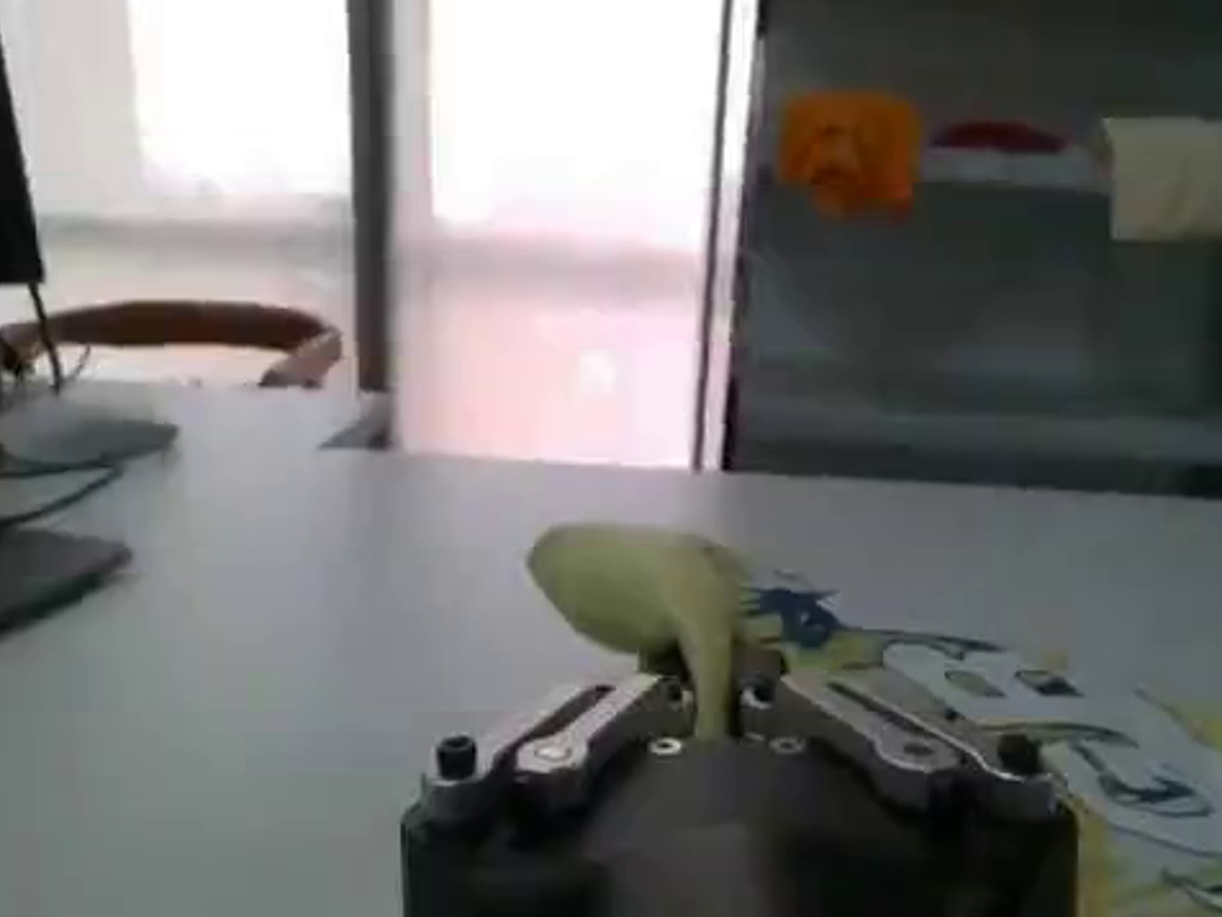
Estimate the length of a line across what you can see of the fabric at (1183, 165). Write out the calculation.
Actual size ≈ 15.5 cm
Edges: (1183, 119), (1183, 240)
Apparent size = 240 - 119 = 121 px
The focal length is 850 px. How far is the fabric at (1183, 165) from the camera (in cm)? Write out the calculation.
Distance from the camera = focal length * actual size / apparent size = 850 * 15.5 / 121 = 108.9 cm
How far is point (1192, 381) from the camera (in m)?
1.54
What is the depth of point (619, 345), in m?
1.74
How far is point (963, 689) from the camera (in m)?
0.36
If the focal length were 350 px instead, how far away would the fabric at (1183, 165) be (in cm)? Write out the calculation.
Distance from the camera = focal length * actual size / apparent size = 350 * 15.5 / 121 = 44.8 cm
